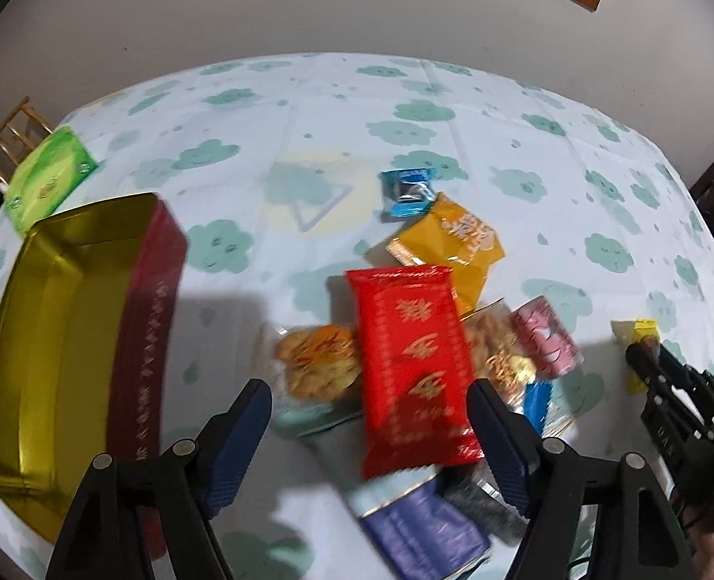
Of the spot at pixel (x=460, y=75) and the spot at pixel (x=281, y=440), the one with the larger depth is the spot at pixel (x=460, y=75).
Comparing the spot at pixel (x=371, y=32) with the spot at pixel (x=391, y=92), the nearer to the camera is the spot at pixel (x=391, y=92).
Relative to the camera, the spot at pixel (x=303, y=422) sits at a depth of 16.1 cm.
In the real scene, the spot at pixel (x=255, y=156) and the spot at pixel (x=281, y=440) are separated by 23.3 cm, point to point.
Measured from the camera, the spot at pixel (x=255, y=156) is 25.6 cm away.
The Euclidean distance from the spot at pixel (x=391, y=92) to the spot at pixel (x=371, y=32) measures 65.3 cm.
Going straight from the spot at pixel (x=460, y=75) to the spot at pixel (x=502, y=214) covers 29.2 cm.
